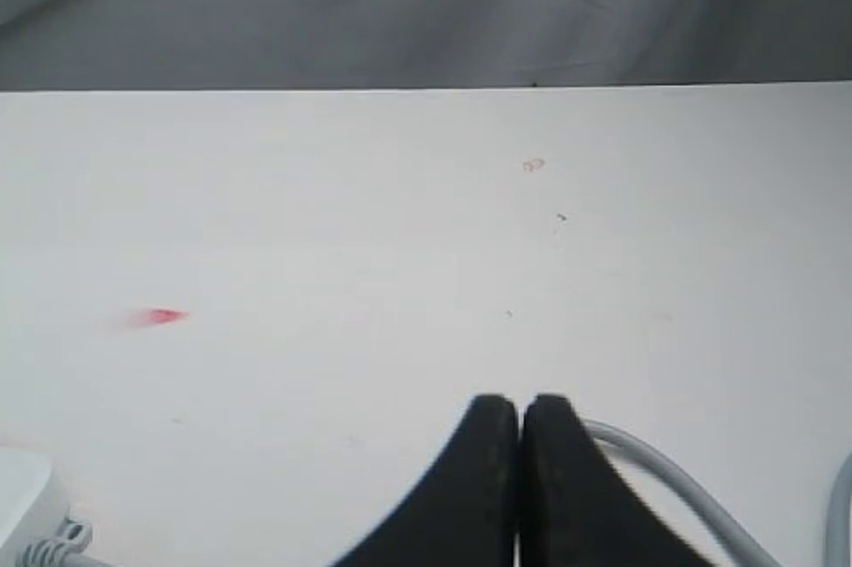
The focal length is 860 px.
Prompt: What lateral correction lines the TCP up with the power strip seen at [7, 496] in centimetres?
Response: 17.1 left

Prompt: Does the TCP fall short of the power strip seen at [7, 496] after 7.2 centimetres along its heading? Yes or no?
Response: yes

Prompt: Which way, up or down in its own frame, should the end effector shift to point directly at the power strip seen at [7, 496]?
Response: down

